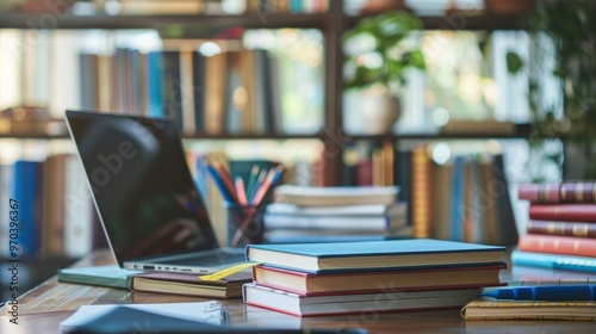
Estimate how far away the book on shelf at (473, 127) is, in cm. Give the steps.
Opposite edges: (442, 127), (514, 127)
Physical span ≈ 17.9 cm
Apparent span = 514 - 442 = 72 px
Focal length ≈ 1270 px
Depth = focal length · physical span / apparent span = 1270 · 17.9 / 72 = 315.7 cm
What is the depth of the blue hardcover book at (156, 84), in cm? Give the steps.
Opposite edges: (155, 52), (156, 116)
Physical span ≈ 15.5 cm
Apparent span = √((156 - 155)² + (116 - 52)²) = 64 px
Depth = focal length · physical span / apparent span = 1270 · 15.5 / 64 = 307.6 cm
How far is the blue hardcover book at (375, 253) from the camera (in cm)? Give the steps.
Opposite edges: (246, 260), (506, 250)
Physical span ≈ 27.3 cm
Apparent span = √((506 - 246)² + (260 - 250)²) = 260 px
Depth = focal length · physical span / apparent span = 1270 · 27.3 / 260 = 133.3 cm
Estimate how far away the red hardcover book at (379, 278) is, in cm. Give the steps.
Opposite edges: (252, 280), (500, 280)
Physical span ≈ 25.9 cm
Apparent span = 500 - 252 = 248 px
Depth = focal length · physical span / apparent span = 1270 · 25.9 / 248 = 132.6 cm
